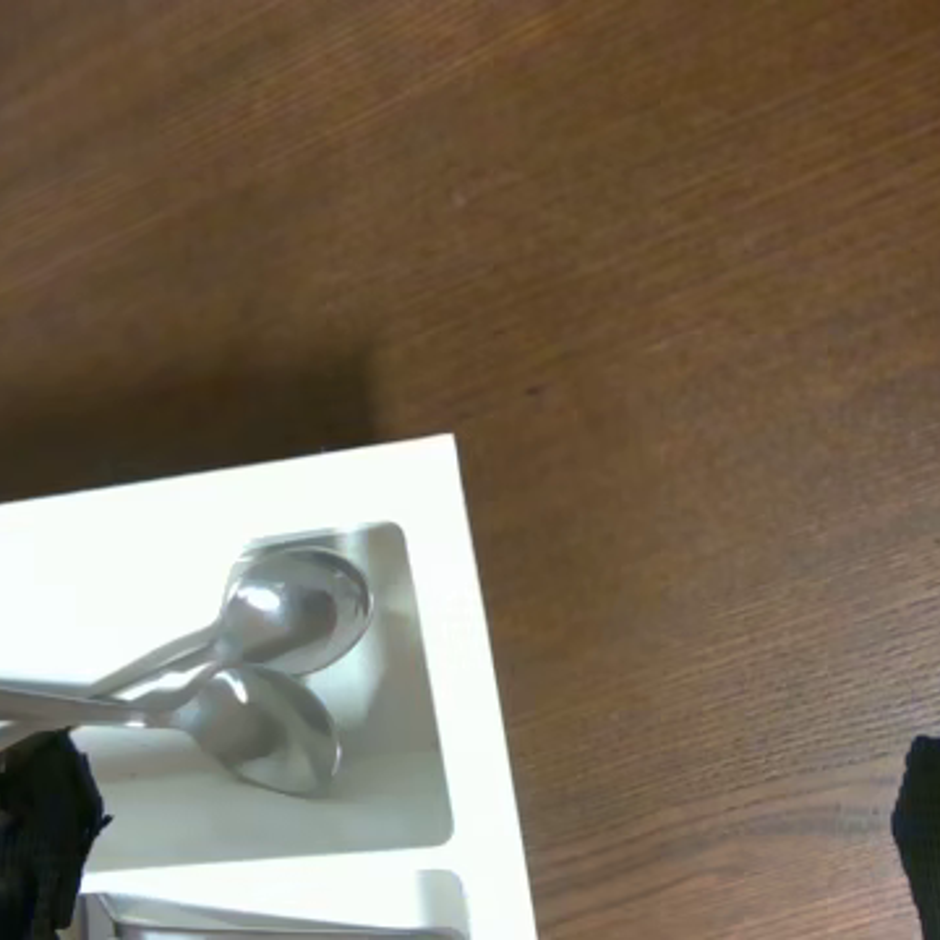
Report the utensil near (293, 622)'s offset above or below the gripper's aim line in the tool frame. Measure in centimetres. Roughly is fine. The gripper should go 9 centimetres down.
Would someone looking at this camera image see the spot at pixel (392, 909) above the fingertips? No.
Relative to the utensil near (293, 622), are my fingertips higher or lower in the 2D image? In the 2D image, the fingertips appear lower than the utensil near (293, 622).
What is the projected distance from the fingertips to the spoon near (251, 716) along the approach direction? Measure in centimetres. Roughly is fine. The spoon near (251, 716): 15 centimetres.
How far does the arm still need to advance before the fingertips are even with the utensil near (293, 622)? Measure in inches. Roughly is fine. 6 inches along the approach axis.
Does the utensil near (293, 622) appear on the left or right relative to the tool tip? Left, that's it.
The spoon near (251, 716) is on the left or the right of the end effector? Left for the spoon near (251, 716).
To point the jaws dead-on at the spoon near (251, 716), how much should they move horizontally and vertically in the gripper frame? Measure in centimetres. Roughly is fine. Move 8 centimetres left and 12 centimetres down.
